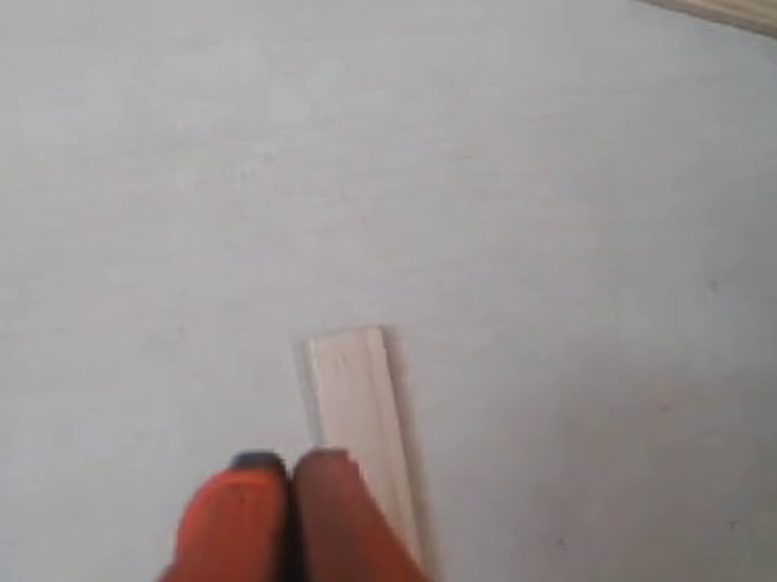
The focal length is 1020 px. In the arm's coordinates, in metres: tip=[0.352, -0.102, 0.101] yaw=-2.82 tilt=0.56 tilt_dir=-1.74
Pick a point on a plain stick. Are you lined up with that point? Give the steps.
Plain stick: at (364, 426)
Going straight down, the gripper lands at: (139, 458)
Offset right in the image ≈ 0.054 m
Offset up in the image ≈ 0.007 m
Image right, in the arm's axes = (cos(yaw), sin(yaw)) = (cos(-2.82), sin(-2.82)) = (-0.949, -0.316)
Image up, in the arm's axes = (-sin(yaw), cos(yaw)) = (0.316, -0.949)
Move = offset right × image right + offset up × image up = 0.054 × (-0.949, -0.316) + 0.007 × (0.316, -0.949) = (-0.049, -0.024) m
Target = tip + move = (0.352, -0.102) + (-0.049, -0.024) = (0.303, -0.126) m
Distance to move = √((-0.049)² + (-0.024)²) = 0.055 m
Lined up (within 0.02 m)? 0.055 ≥ 0.02, so no
